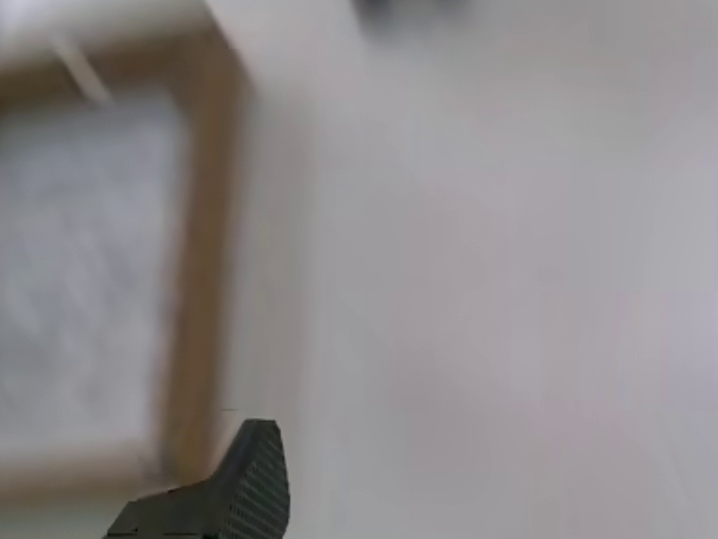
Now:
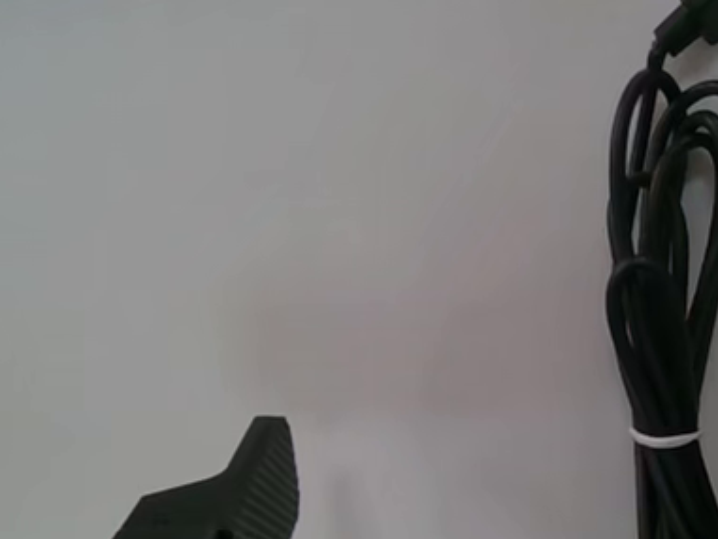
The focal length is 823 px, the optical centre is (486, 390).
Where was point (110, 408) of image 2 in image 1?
out of view
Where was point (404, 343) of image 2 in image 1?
out of view
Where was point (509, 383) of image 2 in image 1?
out of view
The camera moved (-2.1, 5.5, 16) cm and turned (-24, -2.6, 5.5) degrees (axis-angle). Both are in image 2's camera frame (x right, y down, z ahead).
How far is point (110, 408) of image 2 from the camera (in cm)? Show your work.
In image 1: out of view, so can't triangulate
Depth by eye ≈ 21.5 cm
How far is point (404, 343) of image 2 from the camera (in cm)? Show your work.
In image 1: out of view, so can't triangulate
Depth by eye ≈ 18.8 cm
